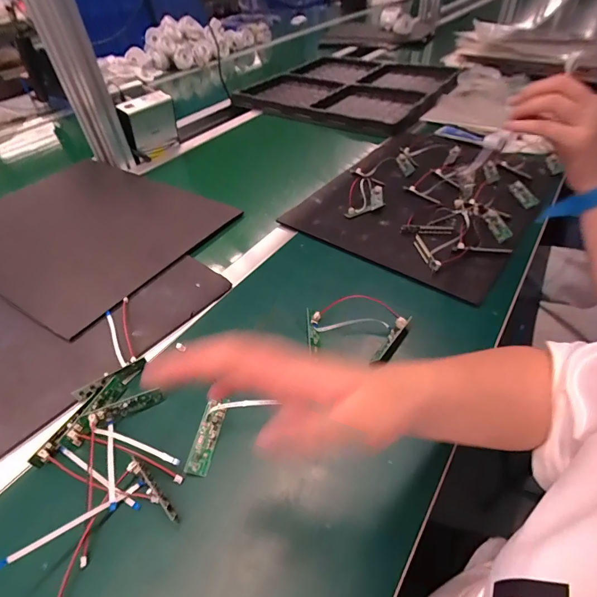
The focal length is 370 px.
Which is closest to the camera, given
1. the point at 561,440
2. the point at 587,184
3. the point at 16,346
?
the point at 561,440

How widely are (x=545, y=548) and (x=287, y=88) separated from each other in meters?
1.287

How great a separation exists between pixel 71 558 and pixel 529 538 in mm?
353

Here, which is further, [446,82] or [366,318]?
[446,82]

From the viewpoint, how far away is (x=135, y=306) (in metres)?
0.519

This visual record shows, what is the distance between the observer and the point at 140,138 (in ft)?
2.709

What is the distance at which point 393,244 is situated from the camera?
59.1cm

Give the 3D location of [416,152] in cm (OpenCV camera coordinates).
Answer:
(25.5, -31.6, 79.3)

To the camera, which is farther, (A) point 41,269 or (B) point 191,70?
(B) point 191,70

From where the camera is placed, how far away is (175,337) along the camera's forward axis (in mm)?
484

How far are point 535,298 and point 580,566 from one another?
0.620 meters

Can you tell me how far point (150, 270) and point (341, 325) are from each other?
0.313 metres

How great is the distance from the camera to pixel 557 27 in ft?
6.476

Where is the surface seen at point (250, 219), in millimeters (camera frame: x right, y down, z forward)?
(-91, -149, 692)

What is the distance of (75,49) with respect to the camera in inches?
26.54

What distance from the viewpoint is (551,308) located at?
0.681m

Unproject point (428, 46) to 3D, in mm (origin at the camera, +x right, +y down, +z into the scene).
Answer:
(541, -1048, 1521)

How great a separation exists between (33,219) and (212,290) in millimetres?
471

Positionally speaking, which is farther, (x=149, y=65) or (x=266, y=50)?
(x=266, y=50)

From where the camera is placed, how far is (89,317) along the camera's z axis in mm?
512

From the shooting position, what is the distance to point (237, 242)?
2.152ft

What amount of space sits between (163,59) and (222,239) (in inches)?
47.61

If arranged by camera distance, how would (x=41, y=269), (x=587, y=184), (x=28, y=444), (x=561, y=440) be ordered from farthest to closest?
(x=587, y=184), (x=41, y=269), (x=28, y=444), (x=561, y=440)
